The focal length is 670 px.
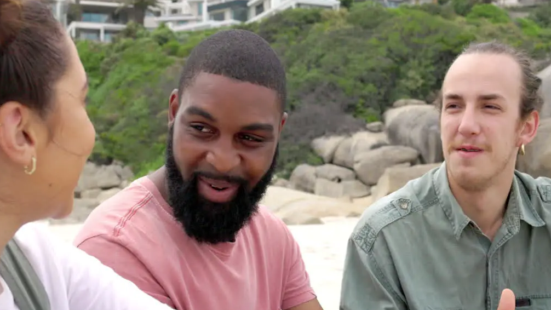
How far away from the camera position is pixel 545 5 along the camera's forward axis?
33.4 m

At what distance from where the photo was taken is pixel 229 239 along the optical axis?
2.21 meters

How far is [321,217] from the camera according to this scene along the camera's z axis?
484 inches

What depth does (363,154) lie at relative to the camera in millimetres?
16543

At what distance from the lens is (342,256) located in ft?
27.4

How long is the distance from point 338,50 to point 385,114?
155 inches

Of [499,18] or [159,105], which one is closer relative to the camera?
[159,105]

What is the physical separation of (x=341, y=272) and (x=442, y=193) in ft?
15.0

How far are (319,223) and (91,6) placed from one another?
38.5 metres

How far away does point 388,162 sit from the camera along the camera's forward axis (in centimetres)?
1603

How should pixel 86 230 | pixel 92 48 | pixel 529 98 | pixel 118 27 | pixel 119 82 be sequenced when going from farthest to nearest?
pixel 118 27
pixel 92 48
pixel 119 82
pixel 529 98
pixel 86 230

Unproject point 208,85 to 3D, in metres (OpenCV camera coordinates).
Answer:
(-0.22, -0.23, 2.26)

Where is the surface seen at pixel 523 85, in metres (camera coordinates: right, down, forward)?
(1.05, -0.29, 2.90)

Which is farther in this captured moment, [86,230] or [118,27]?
[118,27]

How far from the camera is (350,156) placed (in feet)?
56.7

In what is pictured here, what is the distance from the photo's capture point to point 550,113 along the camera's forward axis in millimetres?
16660

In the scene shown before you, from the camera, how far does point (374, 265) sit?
2.62m

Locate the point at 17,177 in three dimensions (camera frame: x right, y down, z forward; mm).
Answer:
(-500, 44, 1288)

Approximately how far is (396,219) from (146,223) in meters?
1.09

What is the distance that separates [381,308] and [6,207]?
1.61 metres

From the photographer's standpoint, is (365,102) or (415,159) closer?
(415,159)

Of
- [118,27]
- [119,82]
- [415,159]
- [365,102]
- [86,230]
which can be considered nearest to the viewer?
[86,230]

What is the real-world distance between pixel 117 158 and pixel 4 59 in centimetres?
2083
